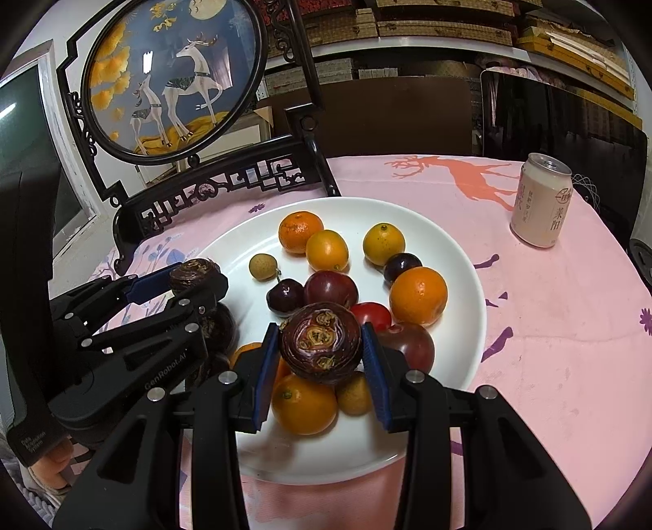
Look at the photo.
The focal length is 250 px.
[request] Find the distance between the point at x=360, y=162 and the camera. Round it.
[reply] 42cm
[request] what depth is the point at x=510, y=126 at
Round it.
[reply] 60cm
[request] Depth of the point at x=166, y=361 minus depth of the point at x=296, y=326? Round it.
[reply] -3cm
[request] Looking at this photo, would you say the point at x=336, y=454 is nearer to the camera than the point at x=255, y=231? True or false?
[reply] True
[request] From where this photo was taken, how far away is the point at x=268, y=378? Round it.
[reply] 9cm
